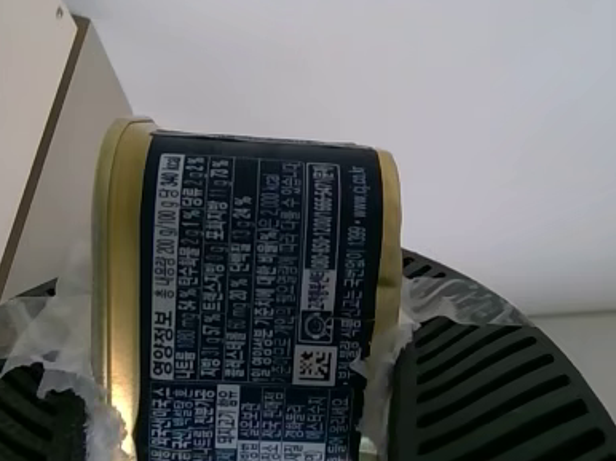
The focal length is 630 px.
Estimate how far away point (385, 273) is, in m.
0.100
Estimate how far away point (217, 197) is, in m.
0.097
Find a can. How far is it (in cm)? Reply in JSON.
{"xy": [262, 374], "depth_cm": 10.1}
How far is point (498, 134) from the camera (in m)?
0.959
